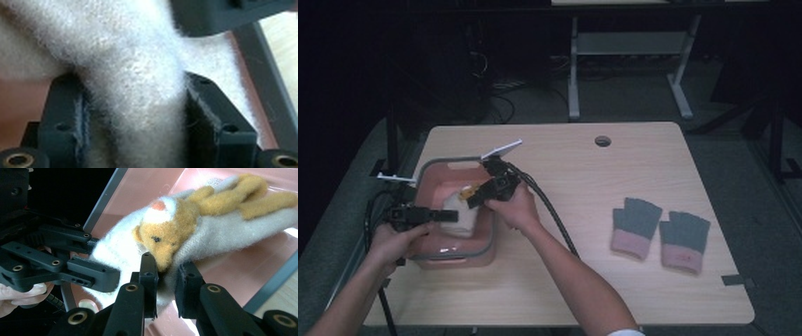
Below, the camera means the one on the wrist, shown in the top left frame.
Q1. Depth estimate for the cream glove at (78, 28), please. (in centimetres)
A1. I'd estimate 8.7 centimetres.

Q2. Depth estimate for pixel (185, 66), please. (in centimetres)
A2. I'd estimate 10.9 centimetres.

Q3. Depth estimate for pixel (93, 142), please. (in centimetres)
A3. I'd estimate 9.1 centimetres.

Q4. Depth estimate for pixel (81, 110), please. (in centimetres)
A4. I'd estimate 8.5 centimetres.

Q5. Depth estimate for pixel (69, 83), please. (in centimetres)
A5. I'd estimate 9.2 centimetres.

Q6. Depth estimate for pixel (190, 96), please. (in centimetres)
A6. I'd estimate 9.1 centimetres.

